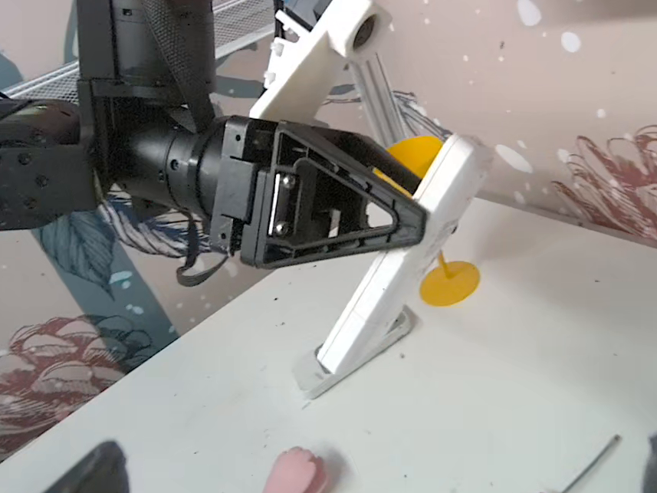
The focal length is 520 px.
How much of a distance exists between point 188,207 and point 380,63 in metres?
0.635

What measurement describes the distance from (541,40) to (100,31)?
472 mm

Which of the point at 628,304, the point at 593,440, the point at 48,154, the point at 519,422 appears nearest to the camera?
the point at 48,154

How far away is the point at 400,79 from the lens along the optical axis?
0.831m

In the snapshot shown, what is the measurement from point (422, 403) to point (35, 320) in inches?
21.70

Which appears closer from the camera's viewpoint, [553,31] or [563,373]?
[563,373]

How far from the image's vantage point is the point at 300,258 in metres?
0.247

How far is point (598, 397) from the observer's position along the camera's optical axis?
42.2 centimetres

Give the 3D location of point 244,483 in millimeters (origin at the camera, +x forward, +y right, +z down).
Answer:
(524, -73, 201)

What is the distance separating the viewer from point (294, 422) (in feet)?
1.825

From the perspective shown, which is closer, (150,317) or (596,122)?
(596,122)

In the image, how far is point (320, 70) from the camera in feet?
0.897

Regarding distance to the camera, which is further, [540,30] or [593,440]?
[540,30]

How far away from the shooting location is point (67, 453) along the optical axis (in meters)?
0.684

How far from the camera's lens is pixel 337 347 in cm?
26.8

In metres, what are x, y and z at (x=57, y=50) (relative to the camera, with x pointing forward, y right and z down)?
(0.690, -0.349, -0.243)

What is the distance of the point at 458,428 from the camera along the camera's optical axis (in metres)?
0.462

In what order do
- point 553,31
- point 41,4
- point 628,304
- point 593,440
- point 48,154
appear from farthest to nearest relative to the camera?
1. point 41,4
2. point 553,31
3. point 628,304
4. point 593,440
5. point 48,154

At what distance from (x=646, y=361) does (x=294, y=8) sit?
390mm

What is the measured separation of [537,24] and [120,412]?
0.667 metres

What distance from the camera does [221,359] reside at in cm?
70.1

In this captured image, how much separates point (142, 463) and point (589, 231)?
548mm

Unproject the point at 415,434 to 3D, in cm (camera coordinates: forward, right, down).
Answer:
(47.7, 8.1, 15.2)
